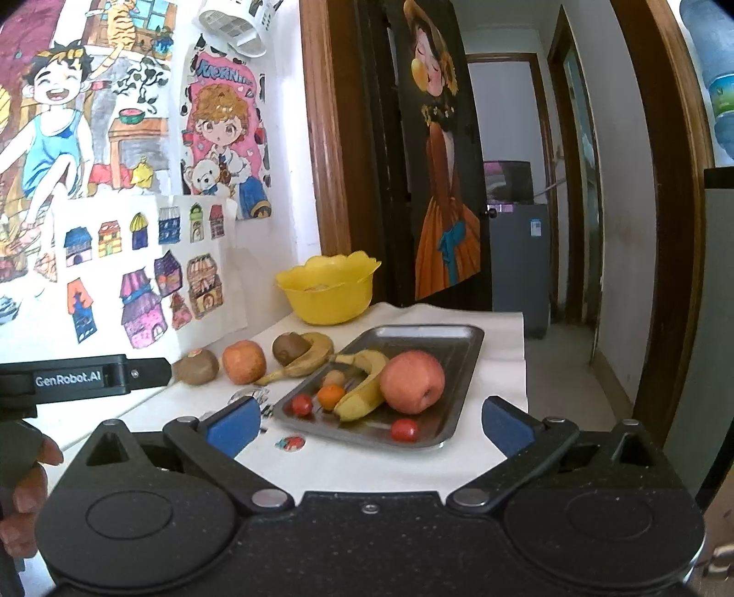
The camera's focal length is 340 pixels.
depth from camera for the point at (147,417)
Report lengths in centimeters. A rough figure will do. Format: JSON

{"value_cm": 37}

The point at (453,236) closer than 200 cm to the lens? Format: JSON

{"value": true}

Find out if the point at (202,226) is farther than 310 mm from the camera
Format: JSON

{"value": true}

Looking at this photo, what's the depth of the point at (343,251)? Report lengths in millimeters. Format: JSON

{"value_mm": 778}

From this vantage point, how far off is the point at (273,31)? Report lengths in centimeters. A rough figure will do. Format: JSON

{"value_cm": 60}

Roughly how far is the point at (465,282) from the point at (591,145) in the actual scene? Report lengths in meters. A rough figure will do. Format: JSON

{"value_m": 1.54}

